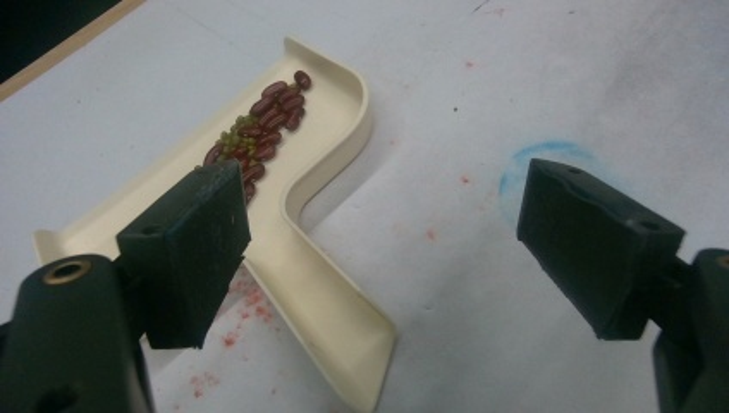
[request] Is distance camera to the spot at pixel 248,57 smaller than 0.2 metres?
[reply] no
[request] Please tell me the depth of the spot at pixel 385,167 as seen from the camera. I need it in m.
[reply] 0.175
[request] Check which of the spot at pixel 611,159 and the spot at pixel 428,71 is farther from the camera.
[reply] spot at pixel 428,71
[request] does the camera sit more than 0.4 metres from the spot at pixel 375,293
[reply] no
[request] Compare the depth of the spot at pixel 251,107 and the spot at pixel 258,224. Which is farther?
[reply] spot at pixel 251,107
